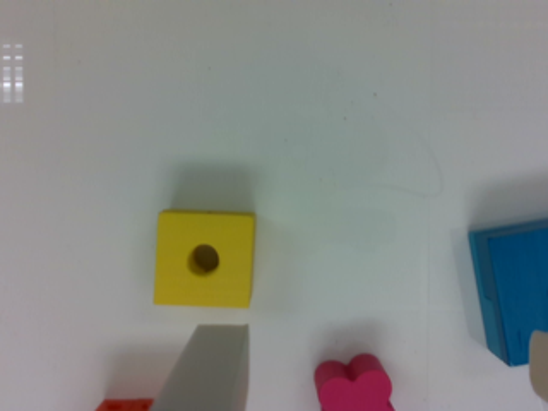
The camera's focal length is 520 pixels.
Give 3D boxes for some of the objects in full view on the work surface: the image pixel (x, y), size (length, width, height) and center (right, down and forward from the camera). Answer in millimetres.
- yellow block with hole: [202, 259]; [50, 49, 30]; [-36, 27, 288] mm

